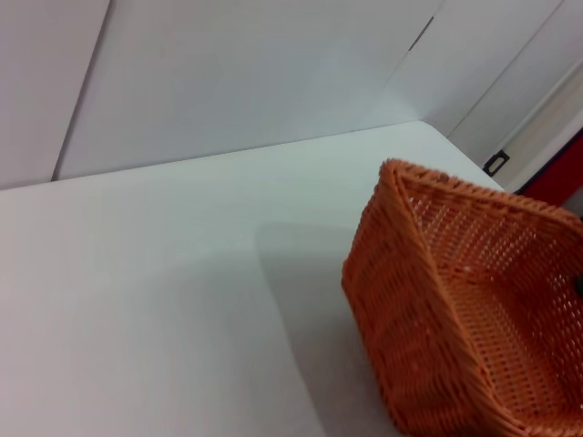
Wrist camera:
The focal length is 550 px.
Input: Determine the additional camera distance of the point at (x=66, y=296) over the point at (x=471, y=407). Round it.
Output: about 5 cm
Input: Could you estimate how far the point at (x=513, y=111) is from the camera? Round it.
Output: about 113 cm
Input: Can you tell if the point at (x=251, y=158) is closer to the camera than the point at (x=281, y=353)? Return a boolean.
Output: false
Input: Give the depth of the point at (x=403, y=207) relative to the camera. Round it.
Output: about 34 cm
